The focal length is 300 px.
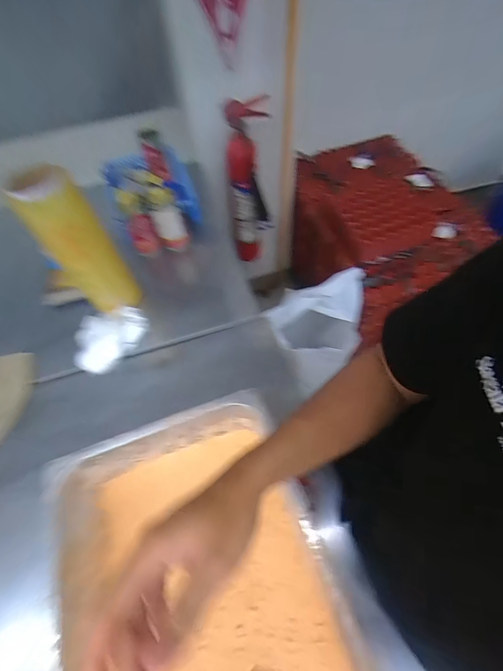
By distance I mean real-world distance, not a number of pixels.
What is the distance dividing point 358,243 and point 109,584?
1084 mm

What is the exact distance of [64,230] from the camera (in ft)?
1.782

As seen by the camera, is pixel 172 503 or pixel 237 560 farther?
pixel 172 503

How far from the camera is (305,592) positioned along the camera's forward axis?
1.427ft

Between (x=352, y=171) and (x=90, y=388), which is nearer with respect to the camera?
(x=90, y=388)

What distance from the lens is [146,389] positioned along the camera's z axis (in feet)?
2.252

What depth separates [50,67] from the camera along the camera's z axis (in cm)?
100.7

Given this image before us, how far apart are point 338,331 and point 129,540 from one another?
828 mm

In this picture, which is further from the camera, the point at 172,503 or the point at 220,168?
the point at 220,168

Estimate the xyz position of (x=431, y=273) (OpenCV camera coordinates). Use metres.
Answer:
(0.618, -0.213, 1.036)

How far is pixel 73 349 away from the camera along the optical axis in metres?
0.681

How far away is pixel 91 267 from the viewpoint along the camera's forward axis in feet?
2.043

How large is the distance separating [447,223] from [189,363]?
108.3 cm

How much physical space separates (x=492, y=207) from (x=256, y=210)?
3.288 ft

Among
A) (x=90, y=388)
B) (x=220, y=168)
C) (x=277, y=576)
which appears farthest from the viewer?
(x=220, y=168)

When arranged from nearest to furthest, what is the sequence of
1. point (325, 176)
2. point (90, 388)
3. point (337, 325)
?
point (90, 388), point (337, 325), point (325, 176)

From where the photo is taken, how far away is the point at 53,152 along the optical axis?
1290 mm

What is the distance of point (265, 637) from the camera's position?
41.9 centimetres

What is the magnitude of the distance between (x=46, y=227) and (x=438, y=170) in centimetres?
162.0

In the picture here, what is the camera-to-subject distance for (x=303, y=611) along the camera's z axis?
1.401 ft

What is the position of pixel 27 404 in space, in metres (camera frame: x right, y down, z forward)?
(-0.478, 0.147, 0.643)

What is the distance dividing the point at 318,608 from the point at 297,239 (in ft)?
4.342

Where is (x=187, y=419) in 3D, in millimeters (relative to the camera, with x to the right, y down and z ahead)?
(-99, 129, 464)
